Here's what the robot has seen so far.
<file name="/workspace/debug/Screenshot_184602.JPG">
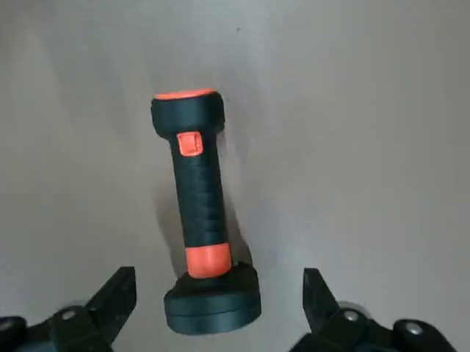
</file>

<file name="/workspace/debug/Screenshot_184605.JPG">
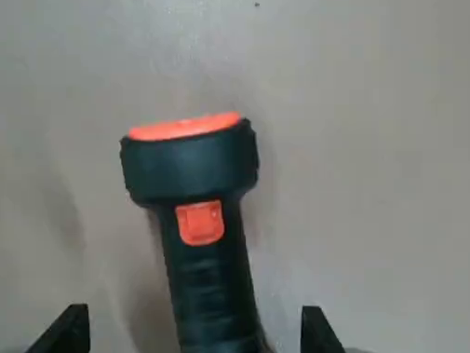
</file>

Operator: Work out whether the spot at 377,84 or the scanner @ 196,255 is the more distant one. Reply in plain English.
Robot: Probably the spot at 377,84.
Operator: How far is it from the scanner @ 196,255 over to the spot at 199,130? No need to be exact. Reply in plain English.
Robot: About 4cm.
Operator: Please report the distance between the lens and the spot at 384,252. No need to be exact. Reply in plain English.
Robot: The depth is 20cm.
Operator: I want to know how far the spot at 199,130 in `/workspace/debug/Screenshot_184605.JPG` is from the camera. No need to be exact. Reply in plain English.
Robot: About 12cm from the camera.
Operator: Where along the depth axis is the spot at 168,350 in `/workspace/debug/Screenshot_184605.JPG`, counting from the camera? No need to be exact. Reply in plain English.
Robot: About 19cm.
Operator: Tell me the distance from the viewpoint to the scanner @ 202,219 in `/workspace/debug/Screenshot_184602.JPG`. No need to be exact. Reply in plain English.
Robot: It's 19cm away.
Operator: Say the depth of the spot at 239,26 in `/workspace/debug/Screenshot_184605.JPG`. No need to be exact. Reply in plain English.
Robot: Close to 17cm.
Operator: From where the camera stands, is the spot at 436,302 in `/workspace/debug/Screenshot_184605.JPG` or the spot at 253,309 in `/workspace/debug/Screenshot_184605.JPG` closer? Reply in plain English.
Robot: That would be the spot at 253,309 in `/workspace/debug/Screenshot_184605.JPG`.
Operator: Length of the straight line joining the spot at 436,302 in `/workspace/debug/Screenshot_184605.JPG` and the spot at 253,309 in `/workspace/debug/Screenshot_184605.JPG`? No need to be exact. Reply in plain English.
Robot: About 13cm.
